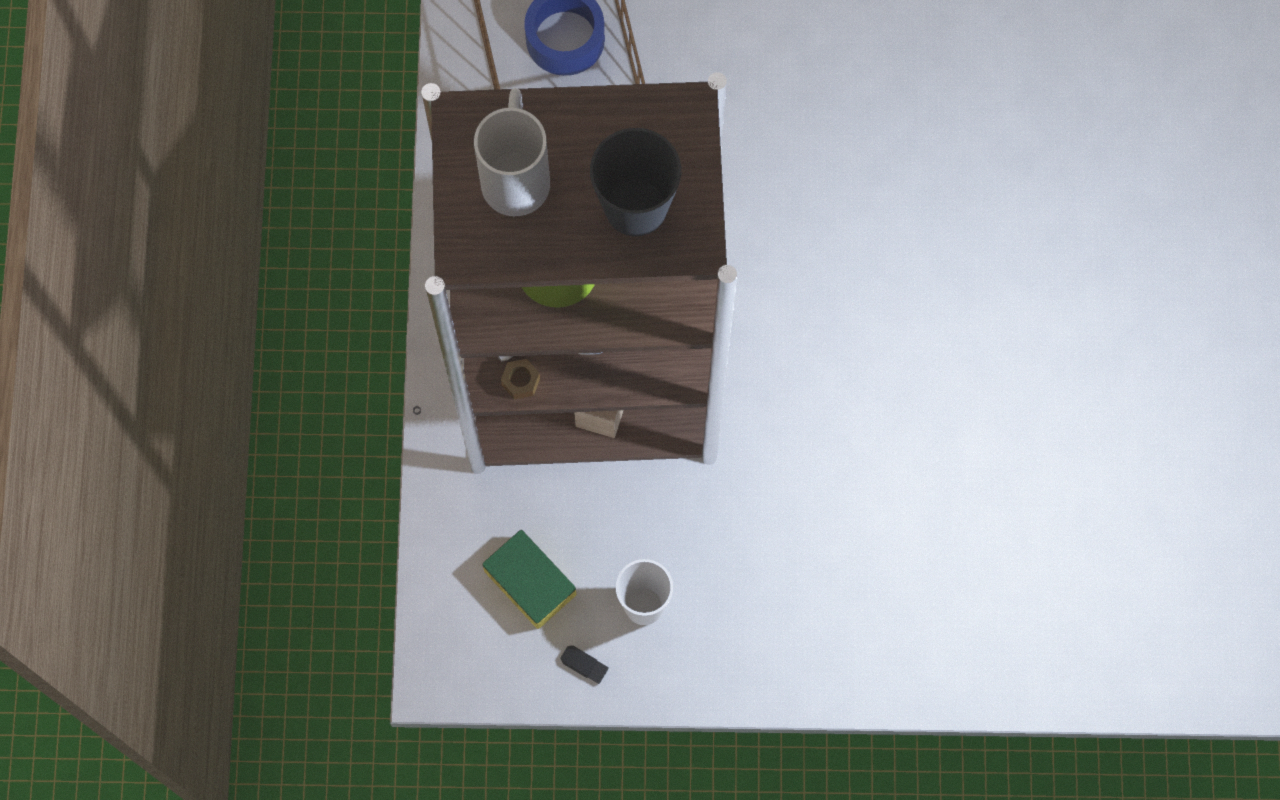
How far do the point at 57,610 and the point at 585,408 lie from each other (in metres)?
0.622

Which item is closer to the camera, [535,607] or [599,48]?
[535,607]

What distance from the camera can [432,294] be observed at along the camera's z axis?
247.9 cm

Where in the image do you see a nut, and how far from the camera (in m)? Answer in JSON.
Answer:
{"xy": [520, 367], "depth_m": 2.912}

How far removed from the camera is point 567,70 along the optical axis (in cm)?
327.1

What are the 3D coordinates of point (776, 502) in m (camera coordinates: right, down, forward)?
(0.166, 0.124, 3.131)

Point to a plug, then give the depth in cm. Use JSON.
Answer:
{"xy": [584, 664], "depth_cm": 306.5}

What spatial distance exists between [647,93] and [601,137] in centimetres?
6.5

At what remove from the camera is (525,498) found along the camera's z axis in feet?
10.277

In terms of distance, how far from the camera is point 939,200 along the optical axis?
10.629ft

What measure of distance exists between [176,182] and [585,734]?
1107mm

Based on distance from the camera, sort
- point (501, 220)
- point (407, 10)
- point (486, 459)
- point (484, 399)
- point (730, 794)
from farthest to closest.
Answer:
point (407, 10), point (730, 794), point (486, 459), point (484, 399), point (501, 220)

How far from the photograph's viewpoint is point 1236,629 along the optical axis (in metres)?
3.088

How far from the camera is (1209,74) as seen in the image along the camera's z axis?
328.7cm

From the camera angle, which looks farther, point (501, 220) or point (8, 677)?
point (8, 677)

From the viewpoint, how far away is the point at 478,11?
3.276m

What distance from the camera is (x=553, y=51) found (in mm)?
3244

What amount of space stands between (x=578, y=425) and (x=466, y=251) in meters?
0.671

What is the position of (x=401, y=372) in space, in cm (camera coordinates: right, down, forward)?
(-38.4, -4.4, 415.3)
